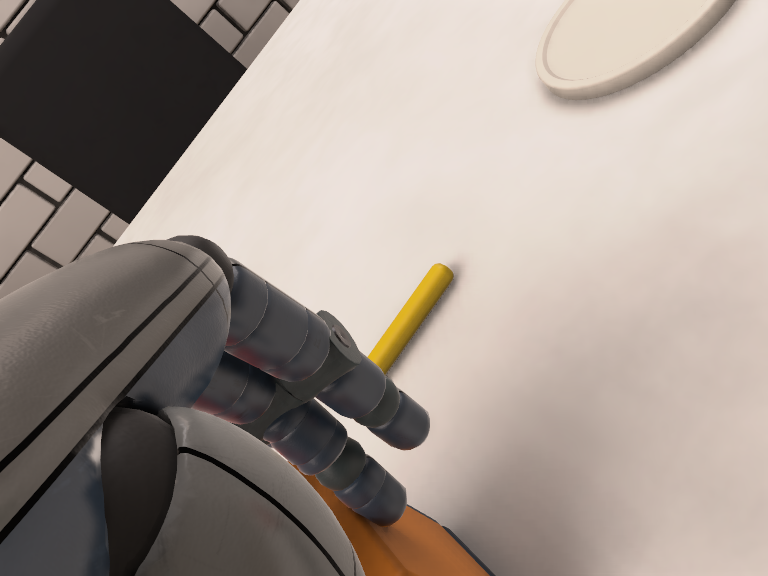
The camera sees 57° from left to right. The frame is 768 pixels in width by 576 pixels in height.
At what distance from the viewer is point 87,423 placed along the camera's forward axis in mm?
75

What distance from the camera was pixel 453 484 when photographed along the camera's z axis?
0.270 metres

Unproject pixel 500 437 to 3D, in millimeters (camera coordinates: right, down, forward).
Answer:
(44, 56, 266)

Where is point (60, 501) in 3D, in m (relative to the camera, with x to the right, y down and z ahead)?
(-0.031, 0.020, 0.067)

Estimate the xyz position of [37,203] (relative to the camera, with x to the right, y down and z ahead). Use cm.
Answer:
(-101.7, -24.8, 206.7)

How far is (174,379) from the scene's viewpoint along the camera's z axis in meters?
0.095

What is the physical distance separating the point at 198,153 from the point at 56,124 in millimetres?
846

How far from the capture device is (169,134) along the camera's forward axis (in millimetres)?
1662

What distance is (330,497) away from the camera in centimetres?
19.4

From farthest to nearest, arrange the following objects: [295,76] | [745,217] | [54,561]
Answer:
[295,76] > [745,217] > [54,561]

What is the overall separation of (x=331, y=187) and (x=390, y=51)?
15.2cm

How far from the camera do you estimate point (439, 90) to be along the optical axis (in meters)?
0.480

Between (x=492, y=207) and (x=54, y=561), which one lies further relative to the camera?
(x=492, y=207)

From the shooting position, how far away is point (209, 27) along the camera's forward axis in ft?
7.099

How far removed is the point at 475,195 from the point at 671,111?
0.107 metres

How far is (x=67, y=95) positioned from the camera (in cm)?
154.8

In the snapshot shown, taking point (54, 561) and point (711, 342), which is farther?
point (711, 342)

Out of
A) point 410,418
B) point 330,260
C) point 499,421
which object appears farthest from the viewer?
point 330,260

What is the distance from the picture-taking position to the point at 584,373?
0.836 feet

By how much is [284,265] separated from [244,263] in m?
0.071

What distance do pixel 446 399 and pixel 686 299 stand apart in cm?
10.6

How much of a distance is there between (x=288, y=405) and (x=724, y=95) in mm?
222

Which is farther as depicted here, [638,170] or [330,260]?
[330,260]
